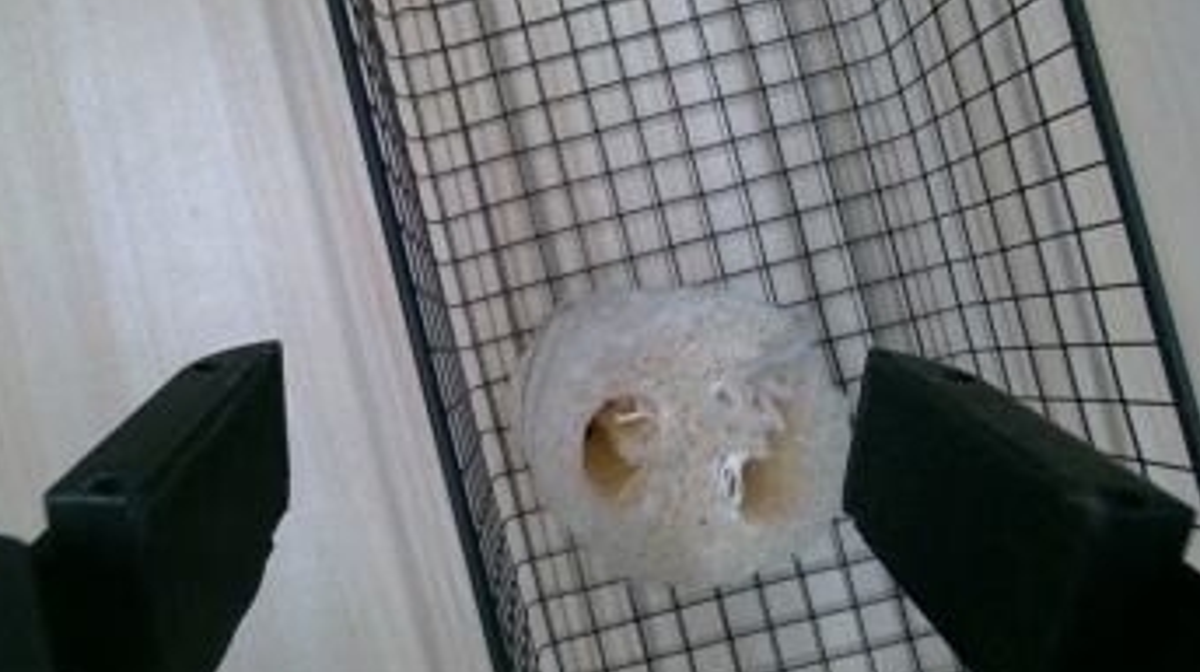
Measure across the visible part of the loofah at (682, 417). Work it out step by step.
Real span: about 6.3 cm
Edges: (674, 287), (693, 591)
Span in the image = sqrt((693 - 674)^2 + (591 - 287)^2) = 305 px
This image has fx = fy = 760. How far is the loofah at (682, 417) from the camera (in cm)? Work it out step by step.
Depth = focal length * real span / span in the image = 760 * 6.3 / 305 = 15.7 cm
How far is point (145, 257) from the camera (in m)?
0.237
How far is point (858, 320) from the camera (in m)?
0.228
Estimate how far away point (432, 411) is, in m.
0.151
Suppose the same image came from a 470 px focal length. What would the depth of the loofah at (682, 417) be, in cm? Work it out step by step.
Depth = focal length * real span / span in the image = 470 * 6.3 / 305 = 9.7 cm
